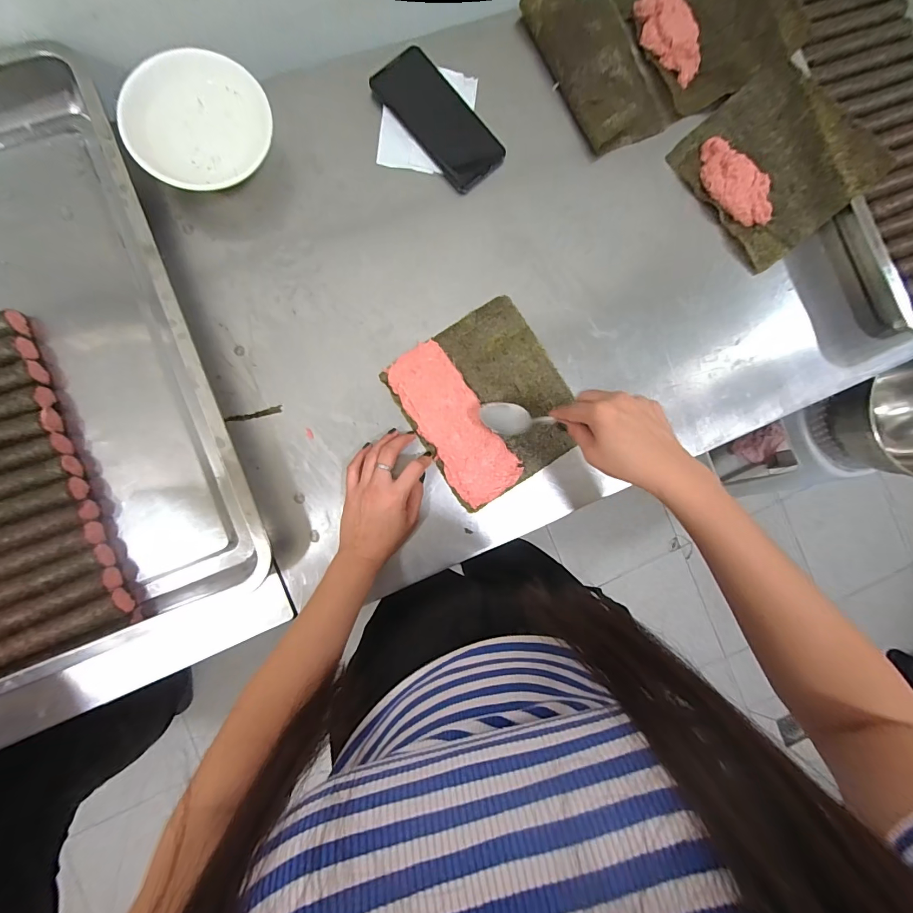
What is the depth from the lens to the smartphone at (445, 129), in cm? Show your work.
Opposite edges: (388, 62), (487, 176)
Real size across the line of sight ≈ 18.1 cm
Size in the image = √((487 - 388)² + (176 - 62)²) = 151 px
Focal length ≈ 410 px
Depth = focal length × real size / size in the image = 410 × 18.1 / 151 = 49.1 cm
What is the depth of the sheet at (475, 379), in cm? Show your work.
Opposite edges: (442, 330), (533, 474)
Real size across the line of sight ≈ 20.0 cm
Size in the image = √((533 - 442)² + (474 - 330)²) = 170 px
Depth = focal length × real size / size in the image = 410 × 20.0 / 170 = 48.2 cm
